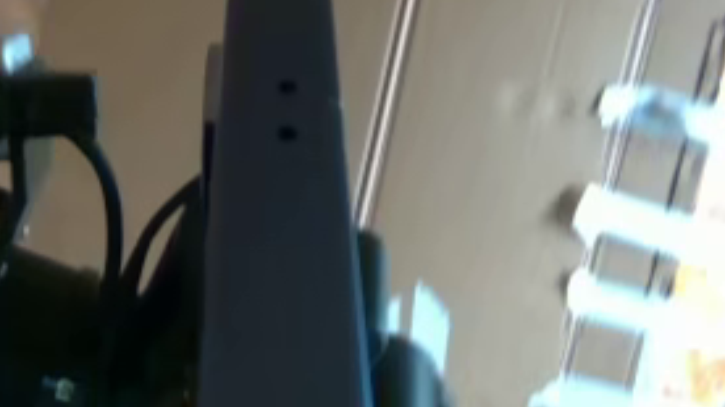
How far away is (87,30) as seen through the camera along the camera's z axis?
1.001 meters

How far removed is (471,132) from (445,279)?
0.640 ft

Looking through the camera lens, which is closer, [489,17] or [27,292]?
[27,292]

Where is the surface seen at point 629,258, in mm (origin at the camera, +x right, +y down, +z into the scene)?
(346, 70, 1177)

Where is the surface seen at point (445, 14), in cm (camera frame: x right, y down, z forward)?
(10.2, -23.8, 107.6)

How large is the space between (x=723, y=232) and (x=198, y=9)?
2.462ft

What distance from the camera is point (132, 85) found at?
1023mm

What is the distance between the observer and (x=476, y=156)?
44.03 inches

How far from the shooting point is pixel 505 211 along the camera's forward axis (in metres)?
1.139

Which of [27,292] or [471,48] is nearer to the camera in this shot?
[27,292]

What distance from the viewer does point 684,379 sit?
1230mm

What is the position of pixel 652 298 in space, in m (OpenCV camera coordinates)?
(0.381, 0.123, 1.196)

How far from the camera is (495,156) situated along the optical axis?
1.122 meters

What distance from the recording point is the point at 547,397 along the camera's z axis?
3.936 feet

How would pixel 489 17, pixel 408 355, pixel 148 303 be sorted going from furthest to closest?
pixel 489 17
pixel 408 355
pixel 148 303

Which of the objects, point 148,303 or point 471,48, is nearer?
point 148,303

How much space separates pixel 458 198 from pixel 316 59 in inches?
40.76

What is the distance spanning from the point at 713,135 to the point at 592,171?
165 mm

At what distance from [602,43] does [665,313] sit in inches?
14.76

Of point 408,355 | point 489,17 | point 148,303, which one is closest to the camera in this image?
point 148,303

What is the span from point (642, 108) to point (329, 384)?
1.132 meters

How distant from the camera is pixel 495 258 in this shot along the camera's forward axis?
1.149m

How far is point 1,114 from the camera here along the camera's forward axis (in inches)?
10.07
